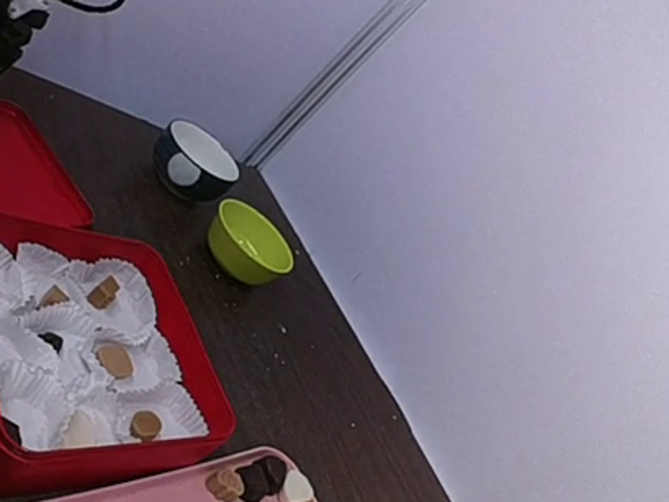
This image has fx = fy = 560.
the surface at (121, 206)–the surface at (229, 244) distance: 12.5 cm
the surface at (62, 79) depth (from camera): 69.3 cm
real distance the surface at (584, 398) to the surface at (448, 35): 59.2 cm
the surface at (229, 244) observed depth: 60.1 cm
